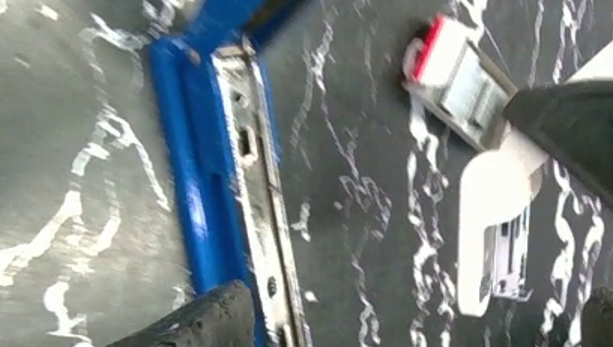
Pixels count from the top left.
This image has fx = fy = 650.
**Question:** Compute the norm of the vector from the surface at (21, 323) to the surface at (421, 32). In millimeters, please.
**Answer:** 209 millimeters

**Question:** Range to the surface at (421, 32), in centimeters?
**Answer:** 31.7 centimeters

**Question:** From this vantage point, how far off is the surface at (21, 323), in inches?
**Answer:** 9.0 inches

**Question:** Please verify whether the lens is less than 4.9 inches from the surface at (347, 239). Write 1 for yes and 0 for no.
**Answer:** 0

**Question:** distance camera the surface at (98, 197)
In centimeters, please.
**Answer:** 23.7 centimeters

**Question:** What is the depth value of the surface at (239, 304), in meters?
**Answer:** 0.143 meters

